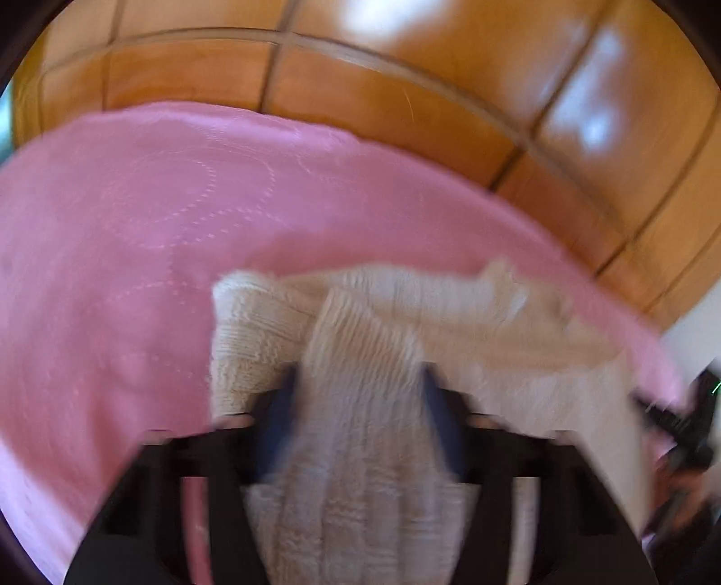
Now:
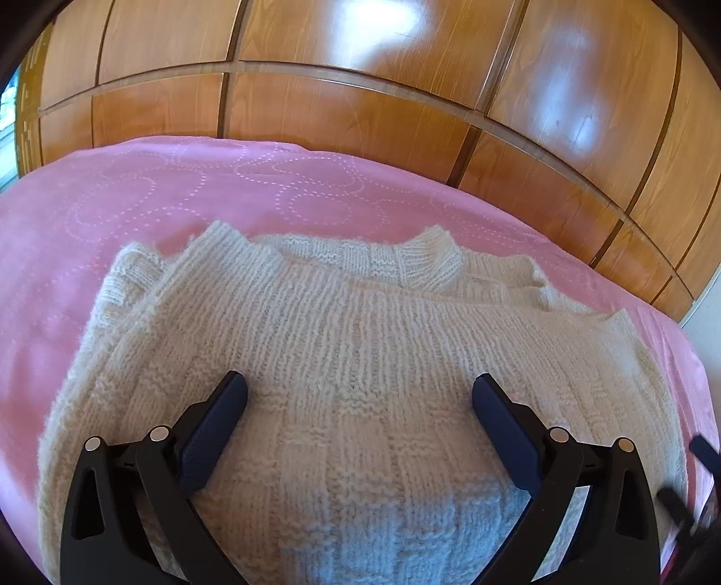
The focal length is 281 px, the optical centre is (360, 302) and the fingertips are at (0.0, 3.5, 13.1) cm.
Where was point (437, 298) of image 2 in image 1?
[505, 342]
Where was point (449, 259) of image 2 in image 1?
[513, 302]
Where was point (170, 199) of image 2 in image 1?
[242, 197]
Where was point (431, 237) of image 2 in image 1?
[497, 275]
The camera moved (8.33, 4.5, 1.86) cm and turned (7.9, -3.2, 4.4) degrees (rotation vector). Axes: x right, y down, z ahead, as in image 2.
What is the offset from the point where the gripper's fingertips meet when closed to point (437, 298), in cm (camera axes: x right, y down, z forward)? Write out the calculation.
Match in image 1: (505, 342)
Lens distortion: too large to triangulate
Estimated depth ≈ 17.7 cm
Right of the camera ≈ 5.0 cm
Down from the camera ≈ -0.3 cm
From the fingertips = (right, down, depth) − fingertips = (5.0, -0.3, 17.7) − (0.0, 3.5, 13.1) = (5.0, -3.8, 4.6) cm
Between the fingers? no
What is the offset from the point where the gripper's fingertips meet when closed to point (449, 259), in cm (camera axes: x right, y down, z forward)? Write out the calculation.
Match in image 1: (513, 302)
Lens distortion: too large to triangulate
Estimated depth ≈ 20.5 cm
Right of the camera ≈ 6.7 cm
Down from the camera ≈ -3.2 cm
From the fingertips = (right, down, depth) − fingertips = (6.7, -3.2, 20.5) − (0.0, 3.5, 13.1) = (6.7, -6.7, 7.4) cm
Between the fingers? no
